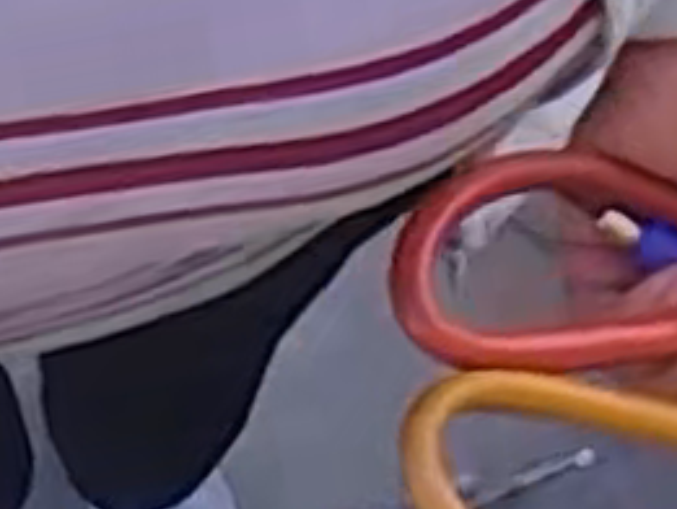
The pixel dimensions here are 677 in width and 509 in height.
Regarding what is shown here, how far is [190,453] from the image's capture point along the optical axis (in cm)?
127.6

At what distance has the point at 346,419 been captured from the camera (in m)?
1.35

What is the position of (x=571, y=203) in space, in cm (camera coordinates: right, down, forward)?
(5.4, -1.2, 43.7)

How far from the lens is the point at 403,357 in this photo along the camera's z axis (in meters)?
1.33

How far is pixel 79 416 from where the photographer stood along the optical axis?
1283 mm

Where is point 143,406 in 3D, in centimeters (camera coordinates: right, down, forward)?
(-13.3, 10.3, 127.4)

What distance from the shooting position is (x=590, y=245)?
1.470 ft

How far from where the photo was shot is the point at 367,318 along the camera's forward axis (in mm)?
1355

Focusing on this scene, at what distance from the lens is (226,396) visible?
1259 millimetres

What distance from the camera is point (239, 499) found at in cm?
137.2

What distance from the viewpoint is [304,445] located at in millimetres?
1355
